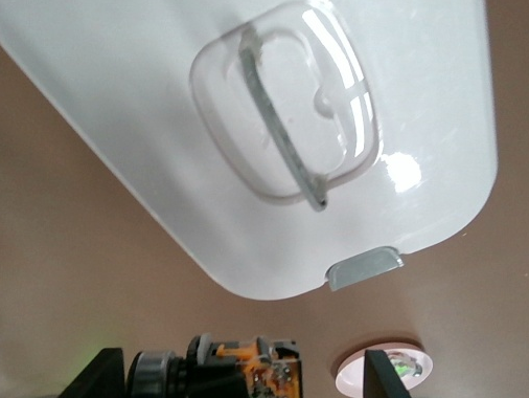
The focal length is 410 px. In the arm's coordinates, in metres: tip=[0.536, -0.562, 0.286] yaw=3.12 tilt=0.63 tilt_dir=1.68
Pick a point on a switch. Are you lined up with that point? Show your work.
Switch: pixel (272, 388)
Spot straight below the gripper: (244, 371)
Offset right in the picture ~ 0.010 m
Offset up in the picture ~ -0.006 m
Picture right, in the arm's axes = (cos(yaw), sin(yaw)) = (cos(3.12), sin(3.12)) = (-1.000, 0.022)
Picture up, in the arm's axes = (-sin(yaw), cos(yaw)) = (-0.022, -1.000)
Move = offset right * picture right + offset up * picture up = 0.010 * (-1.000, 0.022) + (-0.006) * (-0.022, -1.000) = (-0.010, 0.006) m
Goal = tip + move = (0.536, -0.562) + (-0.010, 0.006) = (0.526, -0.556) m
Distance to move = sqrt((-0.010)**2 + 0.006**2) = 0.012 m
Lined up (within 0.02 m)? 0.012 < 0.02, so yes
